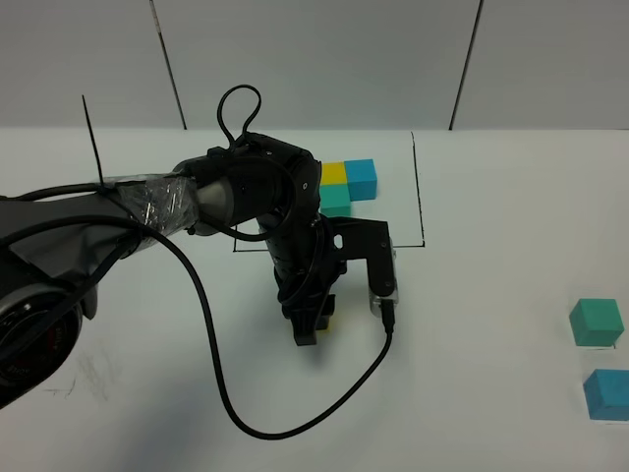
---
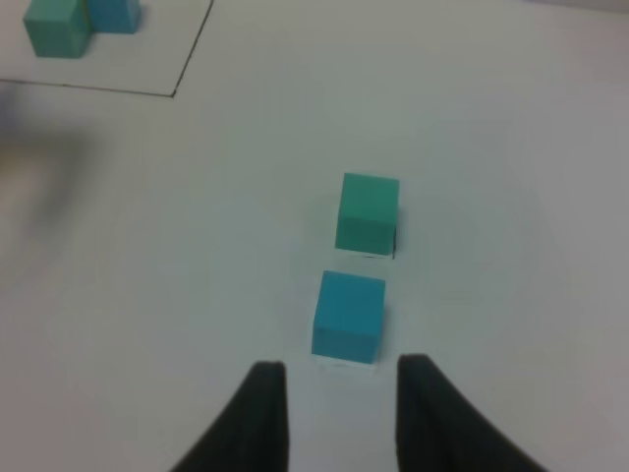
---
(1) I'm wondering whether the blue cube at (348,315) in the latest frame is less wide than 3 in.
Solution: yes
